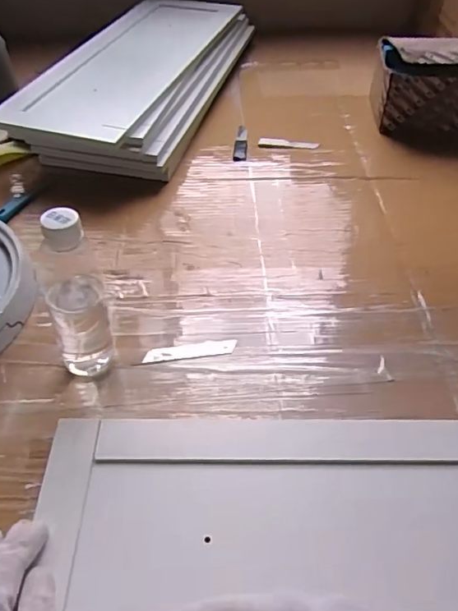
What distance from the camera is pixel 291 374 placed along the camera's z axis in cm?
54.2

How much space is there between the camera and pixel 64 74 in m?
0.875

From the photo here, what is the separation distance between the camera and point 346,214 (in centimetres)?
73.7

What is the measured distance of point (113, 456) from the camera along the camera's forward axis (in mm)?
474

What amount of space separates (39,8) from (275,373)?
1.516m

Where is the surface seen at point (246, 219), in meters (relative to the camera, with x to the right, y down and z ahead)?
(0.025, -0.125, 0.732)

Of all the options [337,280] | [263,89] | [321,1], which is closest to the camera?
[337,280]

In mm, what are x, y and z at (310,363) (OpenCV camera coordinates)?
(89, 63, 554)

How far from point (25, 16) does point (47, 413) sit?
4.838ft

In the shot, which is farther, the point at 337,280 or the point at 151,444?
the point at 337,280

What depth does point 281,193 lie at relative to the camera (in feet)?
2.565

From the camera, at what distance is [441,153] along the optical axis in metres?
0.937

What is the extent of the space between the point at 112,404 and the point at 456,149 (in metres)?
0.787

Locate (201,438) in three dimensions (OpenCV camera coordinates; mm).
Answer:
(-28, 132, 502)

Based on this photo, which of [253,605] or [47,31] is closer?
[253,605]

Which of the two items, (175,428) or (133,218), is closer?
(175,428)

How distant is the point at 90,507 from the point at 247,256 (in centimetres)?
36.5

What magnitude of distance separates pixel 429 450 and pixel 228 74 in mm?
825

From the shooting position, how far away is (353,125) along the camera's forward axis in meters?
0.949

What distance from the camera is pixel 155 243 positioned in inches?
27.31

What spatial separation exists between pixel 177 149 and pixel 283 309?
0.351m

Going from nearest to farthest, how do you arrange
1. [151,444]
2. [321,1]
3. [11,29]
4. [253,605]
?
1. [253,605]
2. [151,444]
3. [11,29]
4. [321,1]

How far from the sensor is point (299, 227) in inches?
28.42
